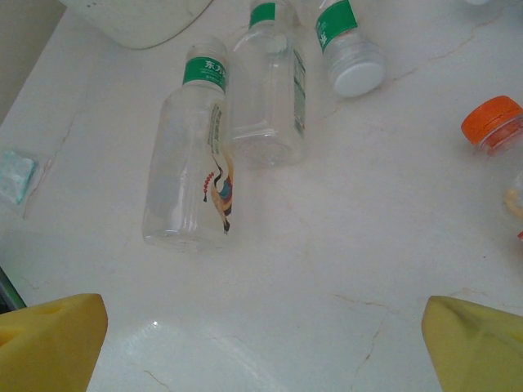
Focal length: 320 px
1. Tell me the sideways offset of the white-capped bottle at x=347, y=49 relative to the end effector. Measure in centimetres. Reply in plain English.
Just about 6.0 centimeters to the right.
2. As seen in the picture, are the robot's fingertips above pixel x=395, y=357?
Yes.
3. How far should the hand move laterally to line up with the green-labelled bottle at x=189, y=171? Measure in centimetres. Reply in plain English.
5.5 centimeters to the left or so.
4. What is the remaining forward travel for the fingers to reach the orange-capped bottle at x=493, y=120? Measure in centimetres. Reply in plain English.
Roughly 11.4 centimeters.
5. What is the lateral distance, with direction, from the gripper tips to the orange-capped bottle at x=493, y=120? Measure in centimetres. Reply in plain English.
Probably 13.0 centimeters to the right.
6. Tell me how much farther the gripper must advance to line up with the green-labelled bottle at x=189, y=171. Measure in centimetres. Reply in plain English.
Approximately 15.4 centimeters.
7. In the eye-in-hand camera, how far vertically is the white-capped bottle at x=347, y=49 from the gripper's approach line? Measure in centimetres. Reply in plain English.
That's 6.3 centimeters up, gripper frame.
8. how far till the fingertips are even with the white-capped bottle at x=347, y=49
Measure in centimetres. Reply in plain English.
About 18.3 centimeters.
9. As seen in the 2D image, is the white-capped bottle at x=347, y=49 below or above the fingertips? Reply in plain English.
The white-capped bottle at x=347, y=49 appears above the fingertips in the 2D image.
